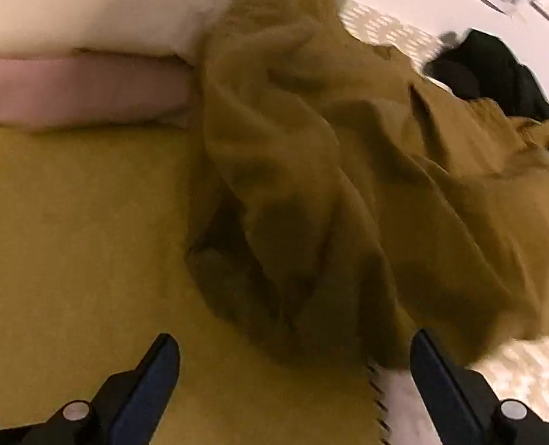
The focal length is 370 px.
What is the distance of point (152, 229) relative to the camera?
0.171m

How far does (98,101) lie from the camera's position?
0.172 m

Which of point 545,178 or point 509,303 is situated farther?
point 545,178

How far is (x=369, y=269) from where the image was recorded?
13.2 centimetres

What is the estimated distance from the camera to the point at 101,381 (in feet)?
0.396

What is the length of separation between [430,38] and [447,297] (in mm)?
421

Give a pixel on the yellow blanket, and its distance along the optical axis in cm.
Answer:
(10, 248), 13.7 cm

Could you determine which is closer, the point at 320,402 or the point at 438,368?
the point at 438,368

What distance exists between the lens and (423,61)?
0.437 metres

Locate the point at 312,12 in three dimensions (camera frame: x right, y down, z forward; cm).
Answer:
(2.2, -13.1, 20.3)

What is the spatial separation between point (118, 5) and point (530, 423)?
234mm

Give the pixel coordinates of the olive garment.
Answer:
[351,163]

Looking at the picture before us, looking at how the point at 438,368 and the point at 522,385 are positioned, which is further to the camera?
the point at 522,385

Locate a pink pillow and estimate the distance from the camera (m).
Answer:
[51, 92], 0.156 m

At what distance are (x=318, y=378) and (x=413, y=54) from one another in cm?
43.4

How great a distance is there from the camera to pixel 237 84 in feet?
0.527

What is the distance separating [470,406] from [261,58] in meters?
0.168

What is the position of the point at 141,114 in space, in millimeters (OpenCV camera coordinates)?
(-73, -60, 188)

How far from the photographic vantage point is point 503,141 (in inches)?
11.20

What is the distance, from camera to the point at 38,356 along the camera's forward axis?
0.382 feet
